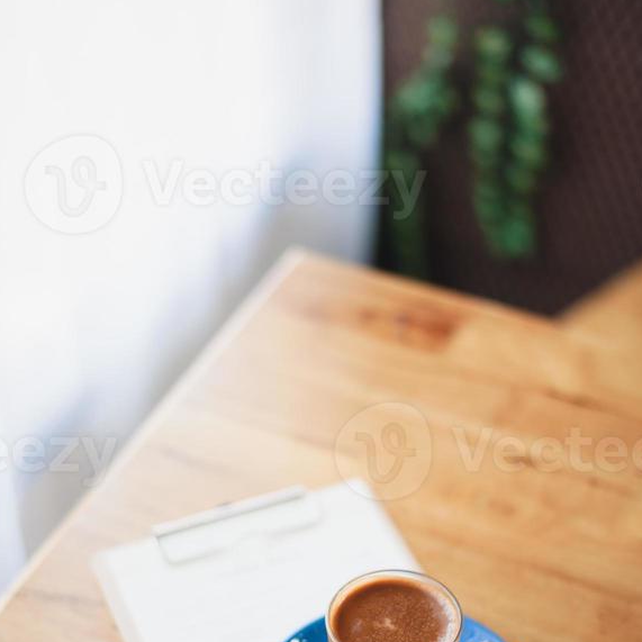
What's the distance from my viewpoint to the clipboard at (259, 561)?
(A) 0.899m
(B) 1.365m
(A)
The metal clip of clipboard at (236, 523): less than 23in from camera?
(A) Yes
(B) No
(B)
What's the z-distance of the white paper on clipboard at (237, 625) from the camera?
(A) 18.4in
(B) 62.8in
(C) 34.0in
(C)
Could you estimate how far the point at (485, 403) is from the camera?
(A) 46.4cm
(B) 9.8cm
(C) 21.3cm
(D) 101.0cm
(D)
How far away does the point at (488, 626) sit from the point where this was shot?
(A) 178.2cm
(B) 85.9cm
(B)
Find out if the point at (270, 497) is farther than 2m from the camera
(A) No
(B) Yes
(A)
